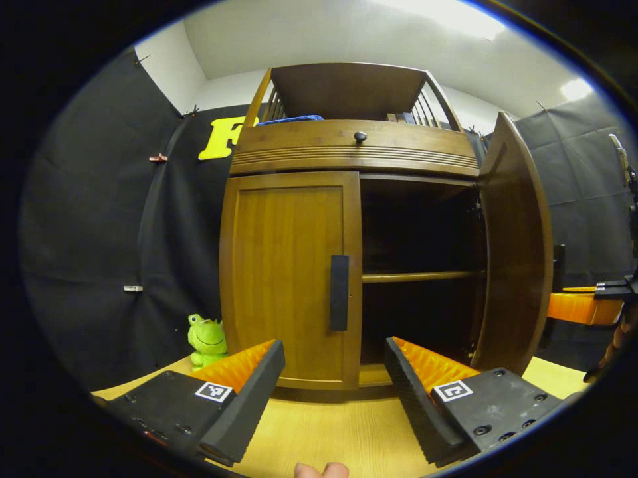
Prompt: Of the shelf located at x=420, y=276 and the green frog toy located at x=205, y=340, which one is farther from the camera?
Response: the green frog toy

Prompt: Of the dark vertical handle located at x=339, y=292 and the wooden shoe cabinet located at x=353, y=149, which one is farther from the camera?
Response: the wooden shoe cabinet

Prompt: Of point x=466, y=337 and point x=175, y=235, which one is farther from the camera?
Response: point x=175, y=235

